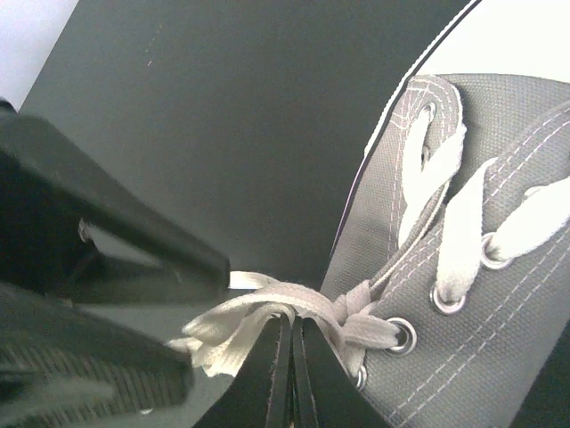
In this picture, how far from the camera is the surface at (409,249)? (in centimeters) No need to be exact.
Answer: About 9 cm
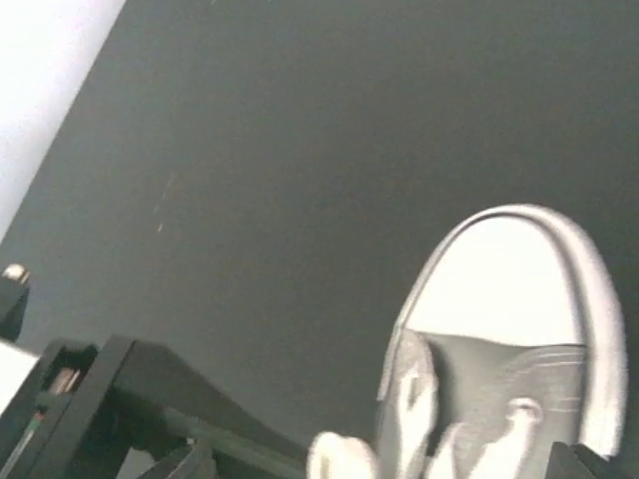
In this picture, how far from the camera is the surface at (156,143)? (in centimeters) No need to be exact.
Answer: About 48 cm
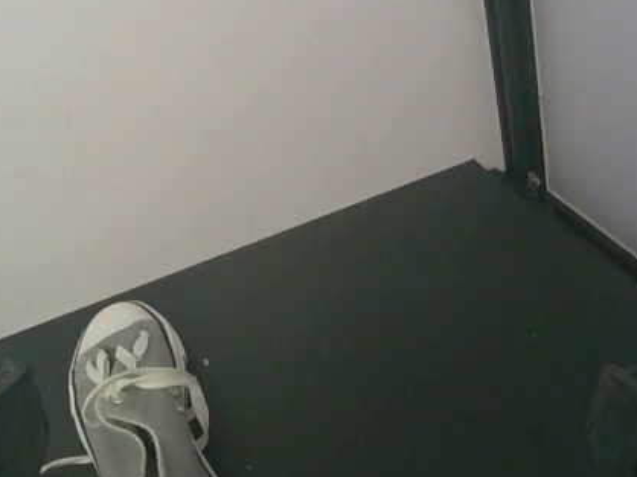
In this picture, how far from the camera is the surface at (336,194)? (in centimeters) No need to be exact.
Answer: About 62 cm
